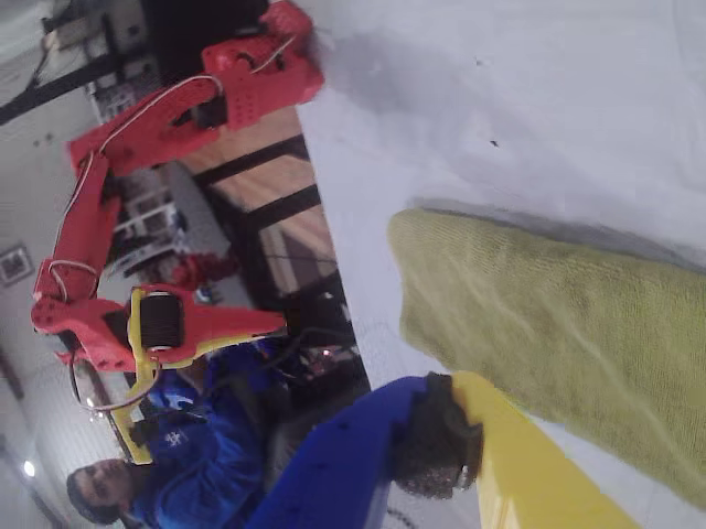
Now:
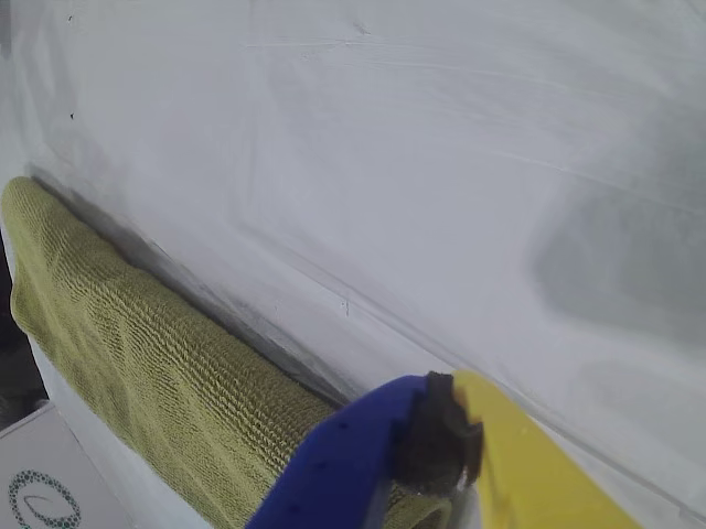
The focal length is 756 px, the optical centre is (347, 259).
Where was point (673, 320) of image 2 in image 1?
out of view
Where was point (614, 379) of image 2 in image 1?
out of view
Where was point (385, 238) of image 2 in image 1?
out of view
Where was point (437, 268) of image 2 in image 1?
out of view
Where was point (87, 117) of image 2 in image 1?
[522, 136]
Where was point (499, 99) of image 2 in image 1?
out of view
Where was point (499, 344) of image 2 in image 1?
out of view
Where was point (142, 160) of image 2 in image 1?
[609, 160]
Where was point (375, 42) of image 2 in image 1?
out of view
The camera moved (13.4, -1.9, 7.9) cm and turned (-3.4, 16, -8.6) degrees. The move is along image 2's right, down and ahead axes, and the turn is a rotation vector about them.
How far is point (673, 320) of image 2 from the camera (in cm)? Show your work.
In image 1: out of view, so can't triangulate
Depth ≈ 14.4 cm
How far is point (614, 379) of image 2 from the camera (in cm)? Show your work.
In image 1: out of view, so can't triangulate
Depth ≈ 16.2 cm
